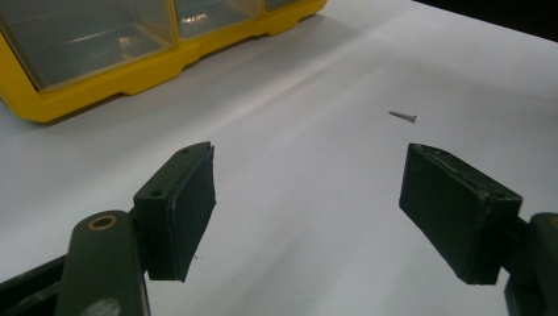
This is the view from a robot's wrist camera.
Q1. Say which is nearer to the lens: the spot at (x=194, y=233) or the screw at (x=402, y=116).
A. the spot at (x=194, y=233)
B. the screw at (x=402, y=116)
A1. A

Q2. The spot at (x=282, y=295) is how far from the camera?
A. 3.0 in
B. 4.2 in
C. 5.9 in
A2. C

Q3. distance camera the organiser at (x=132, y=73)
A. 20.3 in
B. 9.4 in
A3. B

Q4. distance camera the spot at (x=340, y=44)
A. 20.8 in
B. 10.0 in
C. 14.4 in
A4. C

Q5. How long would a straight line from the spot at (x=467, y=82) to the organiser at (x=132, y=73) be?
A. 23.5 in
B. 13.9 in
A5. B

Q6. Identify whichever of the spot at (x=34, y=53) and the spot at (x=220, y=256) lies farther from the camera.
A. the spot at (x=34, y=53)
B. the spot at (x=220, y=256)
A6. A

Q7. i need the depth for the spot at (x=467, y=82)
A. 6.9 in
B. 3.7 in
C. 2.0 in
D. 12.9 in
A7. D

